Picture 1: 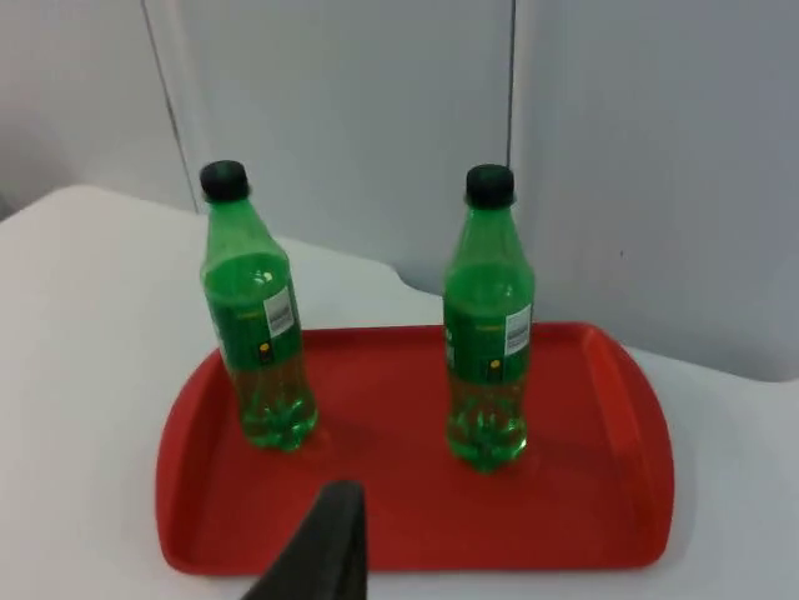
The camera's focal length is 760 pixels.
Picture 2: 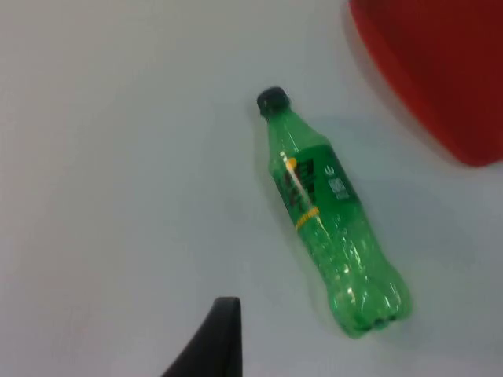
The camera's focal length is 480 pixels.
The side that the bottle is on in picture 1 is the left.
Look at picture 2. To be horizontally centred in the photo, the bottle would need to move left.
